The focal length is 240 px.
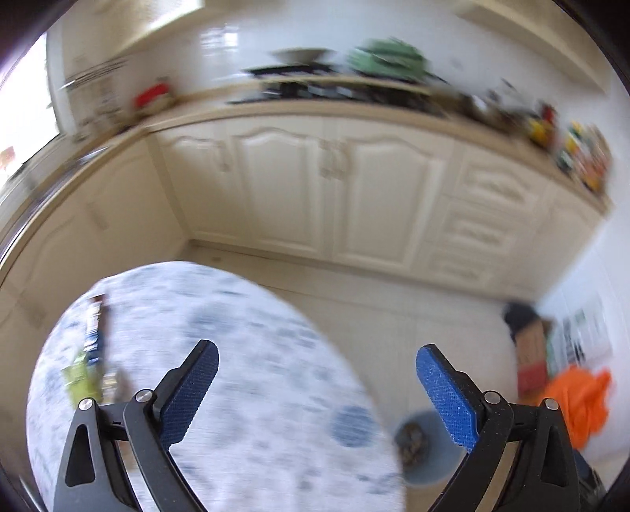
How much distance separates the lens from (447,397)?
0.078 meters

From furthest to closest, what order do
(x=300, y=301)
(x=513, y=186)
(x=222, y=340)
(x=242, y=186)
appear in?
1. (x=300, y=301)
2. (x=242, y=186)
3. (x=513, y=186)
4. (x=222, y=340)

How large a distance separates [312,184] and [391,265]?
500 mm

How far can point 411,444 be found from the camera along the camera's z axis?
629 millimetres

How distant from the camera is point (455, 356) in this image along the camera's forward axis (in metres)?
0.872

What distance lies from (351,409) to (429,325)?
920mm

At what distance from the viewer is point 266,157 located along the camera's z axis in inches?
30.95

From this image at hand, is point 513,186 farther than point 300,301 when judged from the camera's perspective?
No

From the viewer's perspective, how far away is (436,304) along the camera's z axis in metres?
1.039

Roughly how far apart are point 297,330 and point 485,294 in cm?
117.2

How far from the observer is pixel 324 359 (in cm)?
22.0

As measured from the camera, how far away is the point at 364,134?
2.105 ft

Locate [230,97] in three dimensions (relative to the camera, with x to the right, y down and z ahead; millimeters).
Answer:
(-367, -773, 810)

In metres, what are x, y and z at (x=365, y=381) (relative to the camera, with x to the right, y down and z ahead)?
(0.187, 0.394, 0.837)

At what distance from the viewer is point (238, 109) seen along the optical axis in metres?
0.648

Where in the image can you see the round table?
[221, 378]

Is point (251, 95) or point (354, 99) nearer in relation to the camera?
point (354, 99)

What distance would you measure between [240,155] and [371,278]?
0.787 meters
